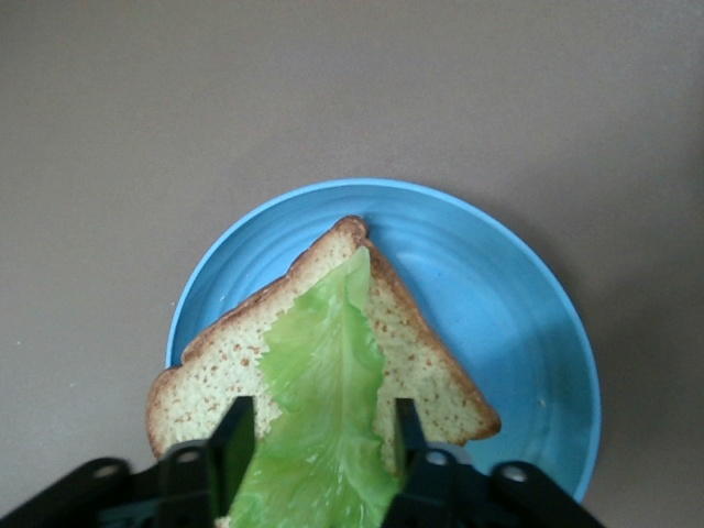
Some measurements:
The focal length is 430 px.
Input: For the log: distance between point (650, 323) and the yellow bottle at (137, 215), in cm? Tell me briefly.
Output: I can't tell, because I don't see any yellow bottle.
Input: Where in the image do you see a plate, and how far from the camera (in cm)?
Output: (517, 309), 18.6 centimeters
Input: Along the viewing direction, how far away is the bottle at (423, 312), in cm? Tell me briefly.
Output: I don't see a bottle.
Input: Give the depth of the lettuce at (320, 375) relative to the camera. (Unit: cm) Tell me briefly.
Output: Roughly 18.0 centimeters from the viewpoint.
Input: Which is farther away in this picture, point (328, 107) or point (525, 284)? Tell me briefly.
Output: Point (328, 107), by depth.
